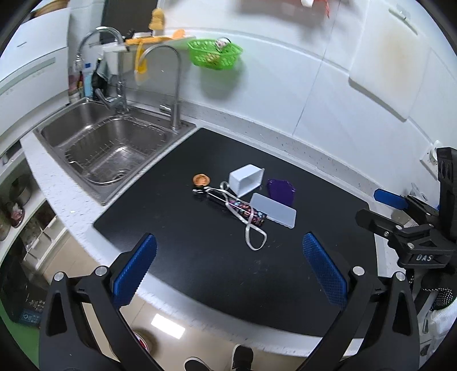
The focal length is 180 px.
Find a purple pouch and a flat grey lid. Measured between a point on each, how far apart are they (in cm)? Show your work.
Purple pouch: at (280, 192), depth ≈ 41.0 cm
Flat grey lid: at (273, 209), depth ≈ 36.8 cm
Offset across the image ≈ 4.6 cm
Depth offset = 41.0 - 36.8 = 4.2 cm
Straight-line distance = √(offset across the image² + depth offset²) = √(4.6² + 4.2²) = 6.2 cm
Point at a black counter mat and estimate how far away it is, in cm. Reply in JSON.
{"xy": [177, 237], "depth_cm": 29.1}
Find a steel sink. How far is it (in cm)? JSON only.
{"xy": [100, 142], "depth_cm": 53.0}
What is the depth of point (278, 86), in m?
0.441
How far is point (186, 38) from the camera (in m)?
0.367
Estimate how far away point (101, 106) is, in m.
0.639
